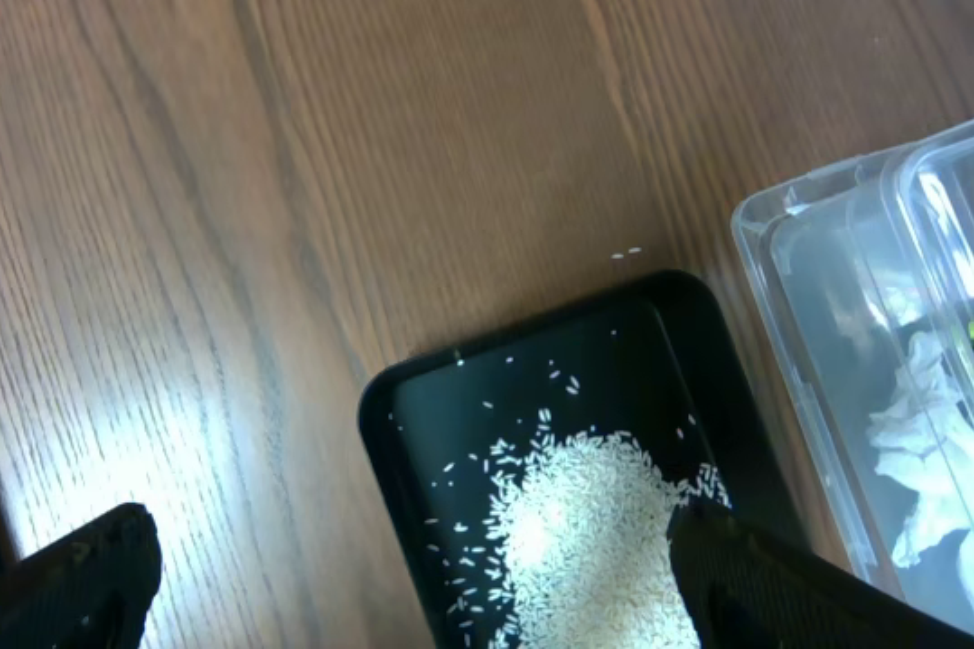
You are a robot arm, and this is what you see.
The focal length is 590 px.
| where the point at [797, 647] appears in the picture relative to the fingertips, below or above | below |
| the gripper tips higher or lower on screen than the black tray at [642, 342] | lower |
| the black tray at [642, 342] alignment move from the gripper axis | right 5.0 in, down 3.1 in |
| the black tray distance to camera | 12.7 in |
